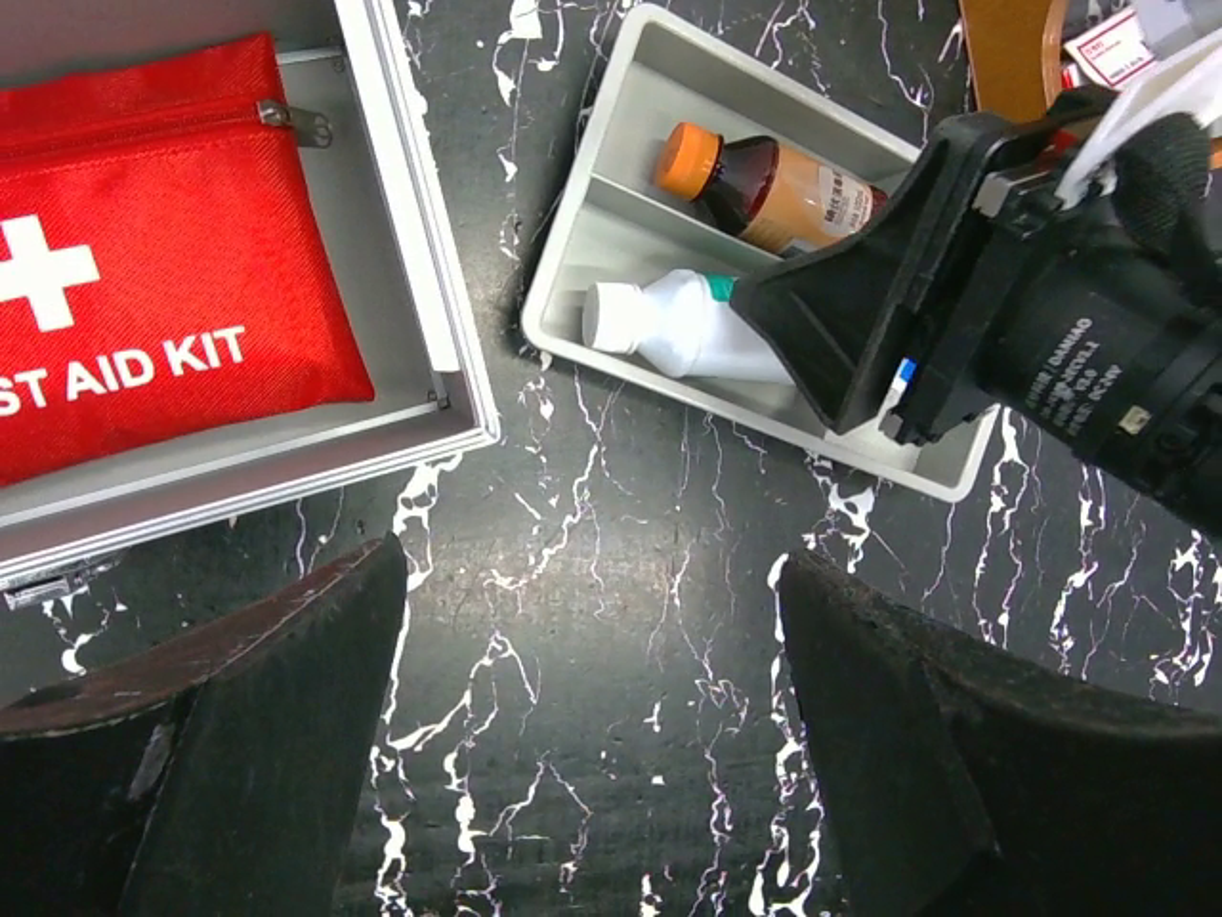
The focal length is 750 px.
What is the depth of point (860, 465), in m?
0.347
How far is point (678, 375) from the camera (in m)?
0.322
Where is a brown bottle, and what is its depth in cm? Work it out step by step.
Pixel: (770, 195)
Edge pixels: (743, 240), (786, 148)
Span in the image = √((786 - 743)² + (240 - 148)²) = 102 px
Real span ≈ 4.0 cm
Depth = focal length · real span / span in the image = 750 · 4.0 / 102 = 29.4 cm
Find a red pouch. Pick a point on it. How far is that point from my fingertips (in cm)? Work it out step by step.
Where the fingertips would meet: at (588, 559), depth ≈ 14.9 cm
Red pouch: at (172, 306), depth ≈ 25.7 cm
Ahead = object depth - fingertip depth = 25.7 - 14.9 = 10.8 cm
Right of the fingertips ≈ -14.5 cm
Down from the fingertips ≈ -7.3 cm
Total distance = √(ahead² + right² + down²) = √(10.8² + (-14.5)² + (-7.3)²) = 19.5 cm
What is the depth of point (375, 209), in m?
0.302
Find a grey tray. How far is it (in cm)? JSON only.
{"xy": [48, 505], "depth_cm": 28.3}
